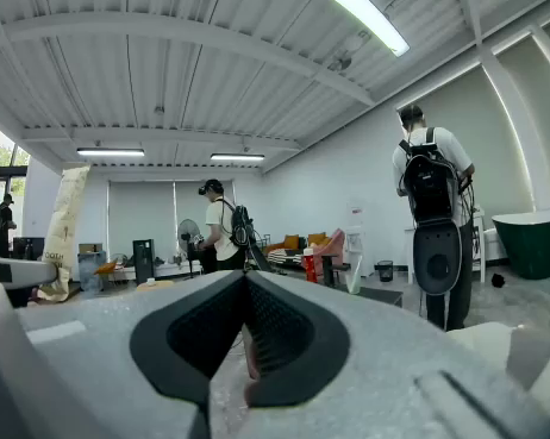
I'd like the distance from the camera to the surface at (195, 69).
I'd estimate 1.438 metres.
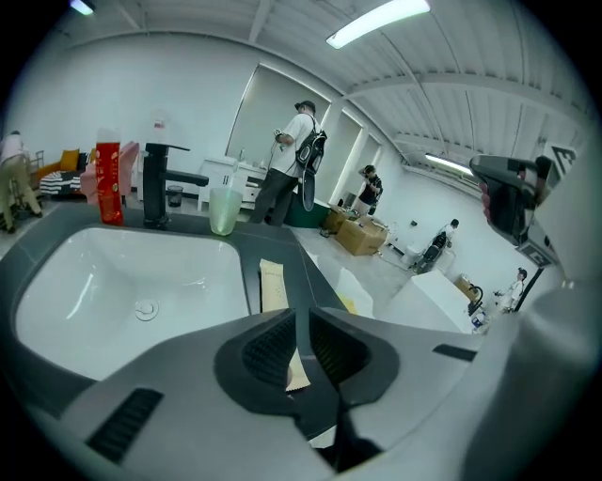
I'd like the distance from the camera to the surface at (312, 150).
I'd estimate 1.395 metres.
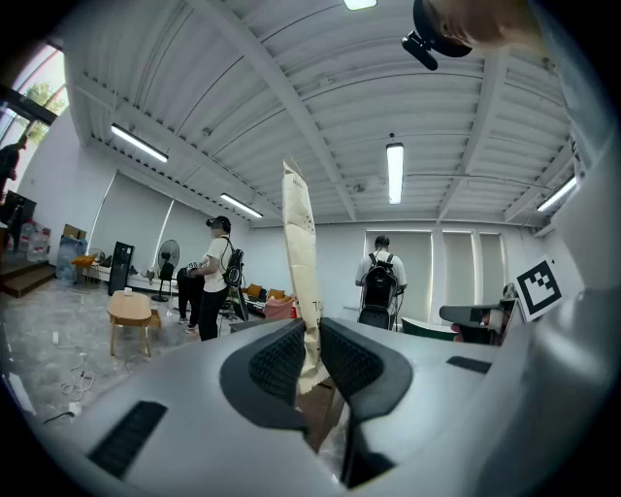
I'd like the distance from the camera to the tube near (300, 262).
I'd estimate 0.117 metres.
